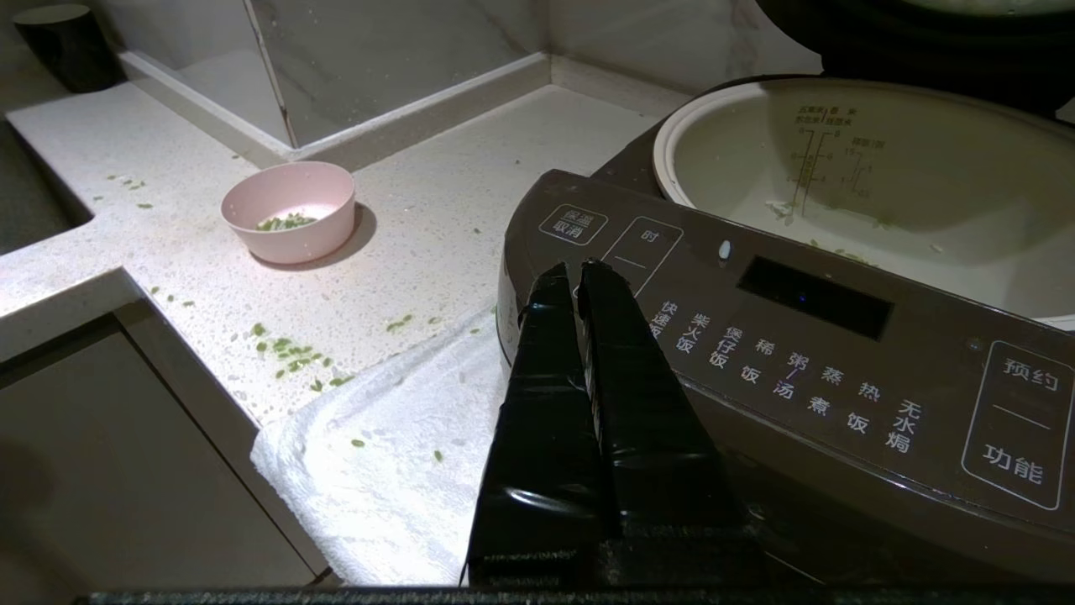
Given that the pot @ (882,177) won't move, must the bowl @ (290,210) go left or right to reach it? right
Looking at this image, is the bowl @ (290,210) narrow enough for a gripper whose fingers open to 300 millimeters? yes
